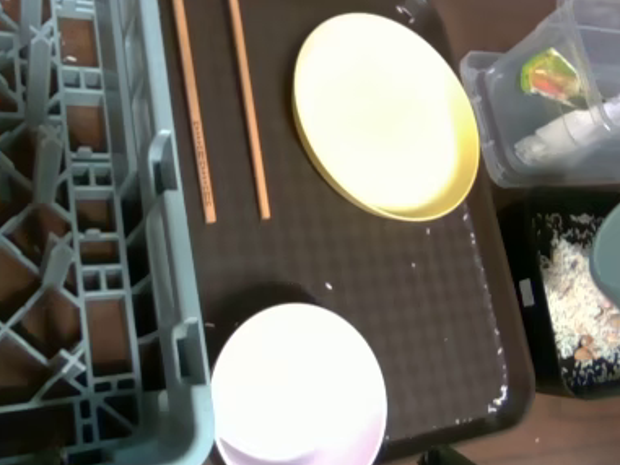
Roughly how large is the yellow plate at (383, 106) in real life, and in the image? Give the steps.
Physical size ≈ 18.4 cm
Opposite edges: (306, 40), (462, 197)
Size in the image = √((462 - 306)² + (197 - 40)²) = 221 px
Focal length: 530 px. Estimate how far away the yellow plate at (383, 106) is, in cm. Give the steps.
Distance from the camera = focal length · physical size / size in the image = 530 · 18.4 / 221 = 44.1 cm
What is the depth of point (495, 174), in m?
0.492
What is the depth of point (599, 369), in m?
0.495
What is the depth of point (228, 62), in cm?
40.2
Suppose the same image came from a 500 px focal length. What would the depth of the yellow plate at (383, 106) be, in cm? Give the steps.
Distance from the camera = focal length · physical size / size in the image = 500 · 18.4 / 221 = 41.6 cm
